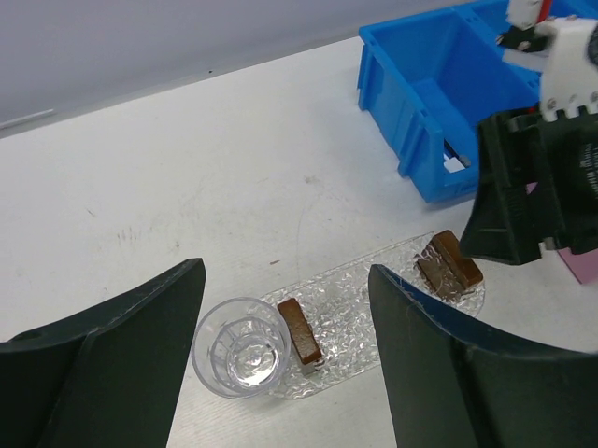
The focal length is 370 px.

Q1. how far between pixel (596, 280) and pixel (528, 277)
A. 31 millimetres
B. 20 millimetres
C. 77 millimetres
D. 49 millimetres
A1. C

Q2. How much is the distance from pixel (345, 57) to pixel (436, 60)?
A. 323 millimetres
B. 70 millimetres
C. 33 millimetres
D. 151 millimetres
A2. D

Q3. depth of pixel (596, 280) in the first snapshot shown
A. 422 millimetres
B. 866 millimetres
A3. A

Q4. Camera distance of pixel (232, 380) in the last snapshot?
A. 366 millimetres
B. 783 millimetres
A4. A

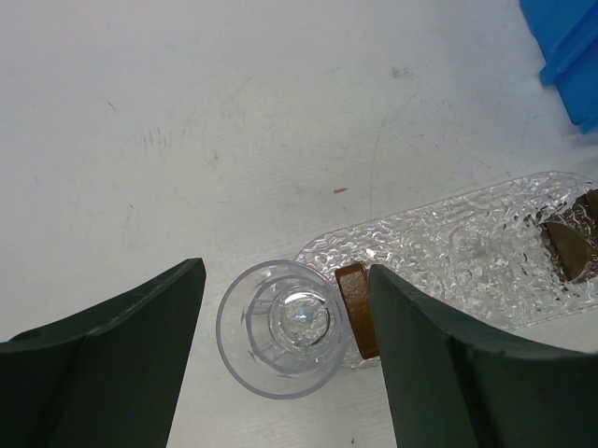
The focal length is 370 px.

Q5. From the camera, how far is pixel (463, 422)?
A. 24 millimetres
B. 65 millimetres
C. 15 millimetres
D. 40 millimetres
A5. B

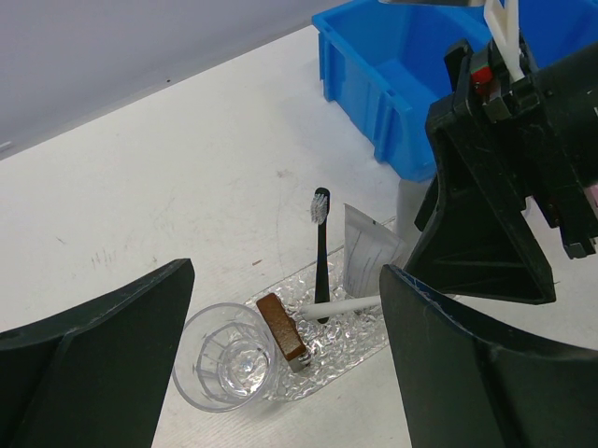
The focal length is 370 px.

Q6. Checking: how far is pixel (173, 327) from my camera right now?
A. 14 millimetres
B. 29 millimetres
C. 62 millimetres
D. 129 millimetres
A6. D

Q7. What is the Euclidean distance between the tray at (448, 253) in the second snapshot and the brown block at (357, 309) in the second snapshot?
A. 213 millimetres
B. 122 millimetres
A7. B

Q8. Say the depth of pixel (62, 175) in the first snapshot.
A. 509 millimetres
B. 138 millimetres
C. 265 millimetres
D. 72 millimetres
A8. A

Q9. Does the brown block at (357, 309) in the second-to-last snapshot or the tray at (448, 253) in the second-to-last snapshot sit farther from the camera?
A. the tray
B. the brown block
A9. A

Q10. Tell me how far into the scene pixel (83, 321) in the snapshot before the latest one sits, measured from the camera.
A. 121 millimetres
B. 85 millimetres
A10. B

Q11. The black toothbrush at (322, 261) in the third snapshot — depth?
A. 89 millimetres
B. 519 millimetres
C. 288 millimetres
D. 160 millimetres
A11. C

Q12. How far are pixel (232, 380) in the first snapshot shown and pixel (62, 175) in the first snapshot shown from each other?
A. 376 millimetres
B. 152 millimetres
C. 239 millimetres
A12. A

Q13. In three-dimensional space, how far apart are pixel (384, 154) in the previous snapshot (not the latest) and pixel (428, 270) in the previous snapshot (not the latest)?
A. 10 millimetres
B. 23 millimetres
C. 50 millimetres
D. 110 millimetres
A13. D

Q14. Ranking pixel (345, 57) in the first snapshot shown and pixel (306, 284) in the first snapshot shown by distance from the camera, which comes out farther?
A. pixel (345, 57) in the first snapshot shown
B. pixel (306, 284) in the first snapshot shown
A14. A

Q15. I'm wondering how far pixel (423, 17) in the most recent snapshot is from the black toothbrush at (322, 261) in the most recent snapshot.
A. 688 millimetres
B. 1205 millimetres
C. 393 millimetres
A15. C

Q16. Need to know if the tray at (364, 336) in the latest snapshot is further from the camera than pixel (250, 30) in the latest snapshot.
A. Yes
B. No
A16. B

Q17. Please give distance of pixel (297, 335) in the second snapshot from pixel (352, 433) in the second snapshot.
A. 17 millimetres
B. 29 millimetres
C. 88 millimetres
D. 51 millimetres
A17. C

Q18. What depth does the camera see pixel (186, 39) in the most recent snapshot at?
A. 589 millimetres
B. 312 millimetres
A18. A

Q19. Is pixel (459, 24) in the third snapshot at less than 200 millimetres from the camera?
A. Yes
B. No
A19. B

